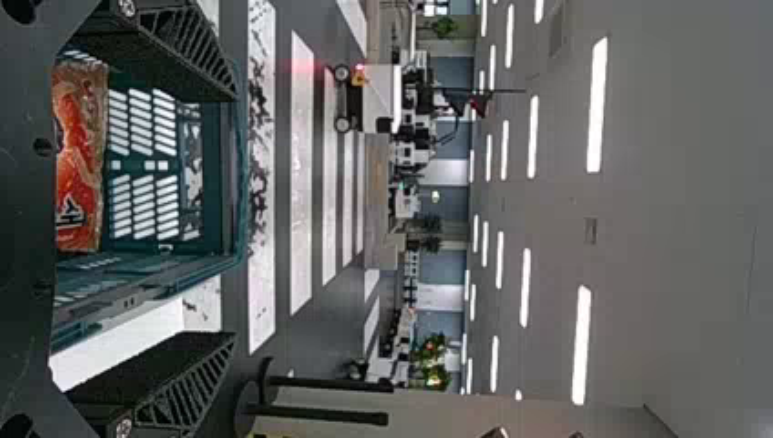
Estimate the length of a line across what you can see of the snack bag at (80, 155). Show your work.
True size: about 16.5 cm
Edges: (80, 62), (80, 250)
Size in the image = 250 - 62 = 188 px
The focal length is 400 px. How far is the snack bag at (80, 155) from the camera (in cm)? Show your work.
Depth = focal length * true size / size in the image = 400 * 16.5 / 188 = 35.1 cm
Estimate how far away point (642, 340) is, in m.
2.916
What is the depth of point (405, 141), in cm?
913.3
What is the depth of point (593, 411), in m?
2.772
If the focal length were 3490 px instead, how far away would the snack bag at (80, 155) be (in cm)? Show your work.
Depth = focal length * true size / size in the image = 3490 * 16.5 / 188 = 306.3 cm
